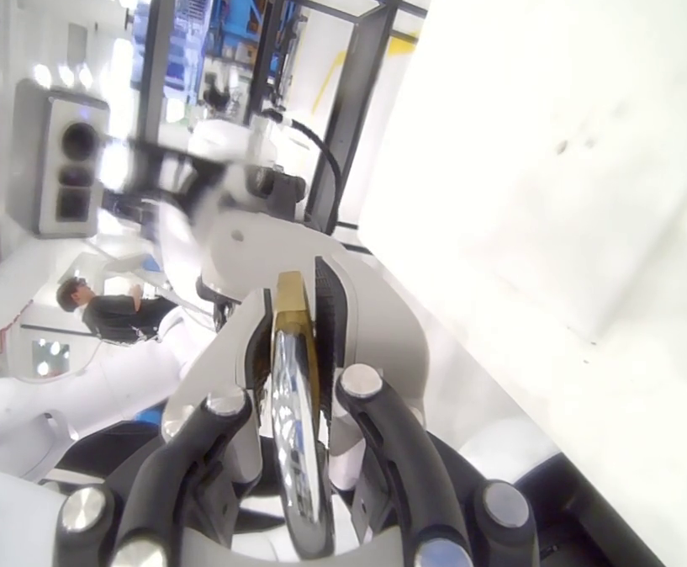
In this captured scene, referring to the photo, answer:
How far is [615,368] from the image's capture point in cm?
27.1

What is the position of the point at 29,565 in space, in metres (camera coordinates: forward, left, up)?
(0.274, 0.247, -0.224)

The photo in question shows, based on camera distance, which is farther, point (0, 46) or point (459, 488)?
point (0, 46)

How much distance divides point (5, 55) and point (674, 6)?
586.3cm

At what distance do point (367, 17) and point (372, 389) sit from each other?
1.480 meters

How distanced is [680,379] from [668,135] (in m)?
0.149

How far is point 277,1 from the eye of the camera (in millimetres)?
1198

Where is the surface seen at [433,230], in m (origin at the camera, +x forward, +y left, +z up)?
(0.497, -0.104, 0.062)

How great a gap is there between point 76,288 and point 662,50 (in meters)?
2.493

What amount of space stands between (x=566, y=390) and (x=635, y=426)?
52 millimetres

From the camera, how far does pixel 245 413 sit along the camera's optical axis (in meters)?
0.080

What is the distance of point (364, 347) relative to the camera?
4.30 inches

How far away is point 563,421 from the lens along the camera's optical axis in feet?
0.979

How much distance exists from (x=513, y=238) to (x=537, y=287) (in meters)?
0.054

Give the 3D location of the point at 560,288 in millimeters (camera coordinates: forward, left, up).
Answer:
(320, -163, -4)

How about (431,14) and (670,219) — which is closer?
(670,219)

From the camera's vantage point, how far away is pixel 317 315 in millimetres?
119

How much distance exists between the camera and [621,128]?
0.294m

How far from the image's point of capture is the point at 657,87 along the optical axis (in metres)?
0.275

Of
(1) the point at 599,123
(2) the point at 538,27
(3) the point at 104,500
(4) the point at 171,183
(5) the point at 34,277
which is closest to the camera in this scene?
(3) the point at 104,500

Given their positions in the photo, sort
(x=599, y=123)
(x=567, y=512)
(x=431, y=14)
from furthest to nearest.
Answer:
(x=567, y=512), (x=431, y=14), (x=599, y=123)

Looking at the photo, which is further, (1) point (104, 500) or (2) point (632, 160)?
(2) point (632, 160)

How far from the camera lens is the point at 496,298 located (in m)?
0.383
